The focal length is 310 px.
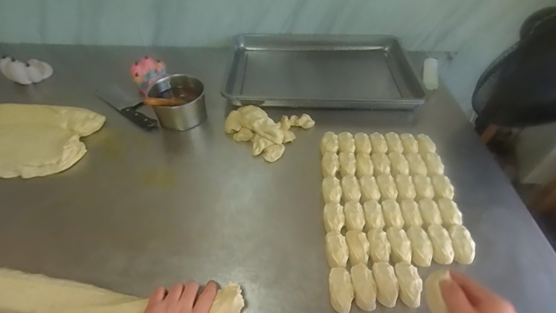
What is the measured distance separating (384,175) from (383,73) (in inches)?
30.25

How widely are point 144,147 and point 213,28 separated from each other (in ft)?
1.90

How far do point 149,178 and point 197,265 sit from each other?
343 mm

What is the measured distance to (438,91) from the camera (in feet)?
3.36

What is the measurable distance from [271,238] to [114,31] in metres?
1.10

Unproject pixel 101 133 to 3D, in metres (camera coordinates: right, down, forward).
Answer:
(-0.530, -0.068, 0.915)

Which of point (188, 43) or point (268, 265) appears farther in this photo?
point (188, 43)

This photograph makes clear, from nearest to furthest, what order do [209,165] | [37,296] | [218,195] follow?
[37,296], [218,195], [209,165]

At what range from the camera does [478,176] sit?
765 mm

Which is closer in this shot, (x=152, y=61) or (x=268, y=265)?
(x=268, y=265)

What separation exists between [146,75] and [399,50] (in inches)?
35.23

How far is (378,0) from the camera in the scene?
3.364 ft

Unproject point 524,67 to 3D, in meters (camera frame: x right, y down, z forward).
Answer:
(0.610, -0.220, 0.755)

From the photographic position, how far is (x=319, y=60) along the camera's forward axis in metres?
1.29

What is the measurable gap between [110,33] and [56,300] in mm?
1102

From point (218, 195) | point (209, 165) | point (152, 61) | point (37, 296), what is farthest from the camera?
point (152, 61)

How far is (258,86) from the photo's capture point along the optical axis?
4.289 feet

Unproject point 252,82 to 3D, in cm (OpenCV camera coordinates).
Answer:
(-10.6, -31.1, 128.0)

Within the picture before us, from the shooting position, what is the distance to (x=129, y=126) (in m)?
0.94

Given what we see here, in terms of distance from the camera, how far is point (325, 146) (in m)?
0.77

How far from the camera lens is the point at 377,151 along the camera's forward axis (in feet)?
2.52

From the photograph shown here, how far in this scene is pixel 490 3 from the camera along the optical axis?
3.513ft

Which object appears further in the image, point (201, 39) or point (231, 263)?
point (201, 39)
